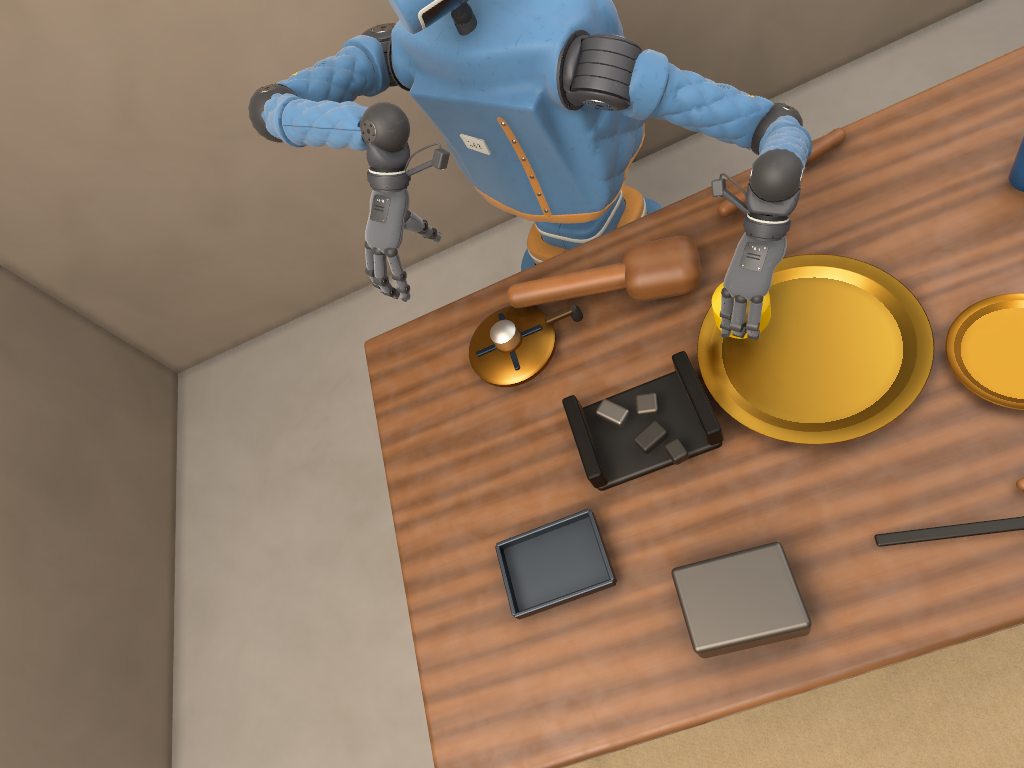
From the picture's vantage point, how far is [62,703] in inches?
71.77

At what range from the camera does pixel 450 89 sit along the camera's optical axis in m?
1.27

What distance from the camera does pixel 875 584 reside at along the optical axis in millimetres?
966

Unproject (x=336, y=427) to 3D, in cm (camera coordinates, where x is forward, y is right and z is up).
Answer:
(242.9, -62.3, -15.4)

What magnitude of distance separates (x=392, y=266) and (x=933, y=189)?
0.95 m

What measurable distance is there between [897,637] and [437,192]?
6.395ft

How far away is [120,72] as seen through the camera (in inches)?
71.15

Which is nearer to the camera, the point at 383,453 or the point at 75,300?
the point at 383,453

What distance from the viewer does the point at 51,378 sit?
2215 mm

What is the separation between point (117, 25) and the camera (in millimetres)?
1713

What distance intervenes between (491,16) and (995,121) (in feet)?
3.00

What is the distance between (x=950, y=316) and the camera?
109.6 centimetres

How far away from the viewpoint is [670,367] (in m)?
1.22

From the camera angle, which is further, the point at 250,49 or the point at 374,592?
the point at 374,592

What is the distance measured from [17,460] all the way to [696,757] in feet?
6.60

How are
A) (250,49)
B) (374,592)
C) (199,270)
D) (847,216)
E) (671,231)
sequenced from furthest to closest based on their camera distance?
(199,270) > (374,592) > (250,49) > (671,231) > (847,216)

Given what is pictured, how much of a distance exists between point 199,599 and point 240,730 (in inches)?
18.51

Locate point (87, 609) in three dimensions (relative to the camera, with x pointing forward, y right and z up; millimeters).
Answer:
(2005, -1243, -660)

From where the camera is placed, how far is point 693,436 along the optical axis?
113.4cm

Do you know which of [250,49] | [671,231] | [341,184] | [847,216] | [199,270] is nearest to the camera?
[847,216]

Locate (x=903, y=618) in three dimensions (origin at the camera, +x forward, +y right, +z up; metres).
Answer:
(0.937, 0.536, -0.321)

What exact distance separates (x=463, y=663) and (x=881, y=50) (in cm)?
243.1
